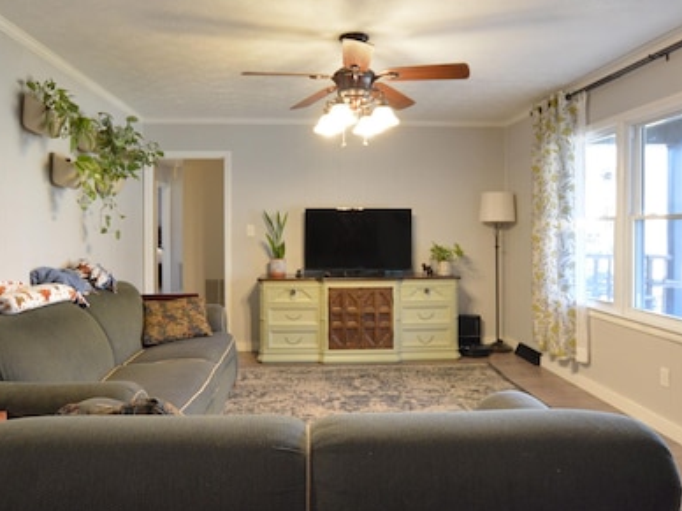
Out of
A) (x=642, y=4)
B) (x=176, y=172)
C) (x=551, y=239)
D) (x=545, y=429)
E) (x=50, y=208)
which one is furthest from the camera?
(x=176, y=172)

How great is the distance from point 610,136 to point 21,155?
157 inches

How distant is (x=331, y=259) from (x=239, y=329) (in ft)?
3.87

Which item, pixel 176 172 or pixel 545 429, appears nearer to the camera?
pixel 545 429

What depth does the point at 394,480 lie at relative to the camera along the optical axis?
0.98 meters

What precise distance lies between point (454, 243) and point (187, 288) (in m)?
3.40

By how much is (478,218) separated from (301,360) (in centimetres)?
237

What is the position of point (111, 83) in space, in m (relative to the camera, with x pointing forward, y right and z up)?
(3.73, -1.75, 1.32)

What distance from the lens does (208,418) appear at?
3.49ft

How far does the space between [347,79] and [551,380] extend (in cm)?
302

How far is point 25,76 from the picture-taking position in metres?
2.86

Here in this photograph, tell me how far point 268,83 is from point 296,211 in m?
1.61

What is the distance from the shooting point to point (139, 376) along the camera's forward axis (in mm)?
2549

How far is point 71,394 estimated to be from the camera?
5.78ft

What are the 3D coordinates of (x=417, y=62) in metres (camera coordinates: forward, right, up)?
(3.29, 0.51, 1.29)

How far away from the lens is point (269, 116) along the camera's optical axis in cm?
489

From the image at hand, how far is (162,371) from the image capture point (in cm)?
262

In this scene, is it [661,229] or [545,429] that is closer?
[545,429]

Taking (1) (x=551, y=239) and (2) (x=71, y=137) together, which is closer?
(2) (x=71, y=137)

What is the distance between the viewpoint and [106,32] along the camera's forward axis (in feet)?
9.03

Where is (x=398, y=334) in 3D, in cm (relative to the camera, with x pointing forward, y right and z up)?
(480, 54, -74)

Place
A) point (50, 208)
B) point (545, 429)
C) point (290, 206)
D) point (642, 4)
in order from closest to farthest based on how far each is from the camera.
1. point (545, 429)
2. point (642, 4)
3. point (50, 208)
4. point (290, 206)

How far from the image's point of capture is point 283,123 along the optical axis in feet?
16.5
